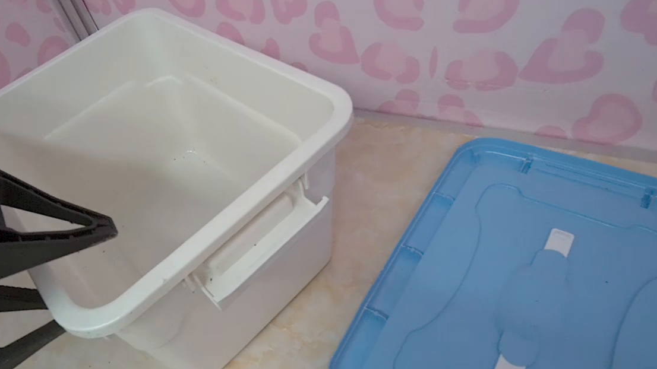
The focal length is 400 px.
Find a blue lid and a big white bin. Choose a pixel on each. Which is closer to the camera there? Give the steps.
Blue lid: at (546, 334), depth ≈ 32.6 cm
Big white bin: at (162, 127), depth ≈ 49.4 cm
Depths: 32.6 < 49.4
Closer to the camera: blue lid
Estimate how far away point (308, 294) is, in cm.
39.7
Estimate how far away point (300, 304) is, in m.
0.392
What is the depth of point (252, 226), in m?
0.267
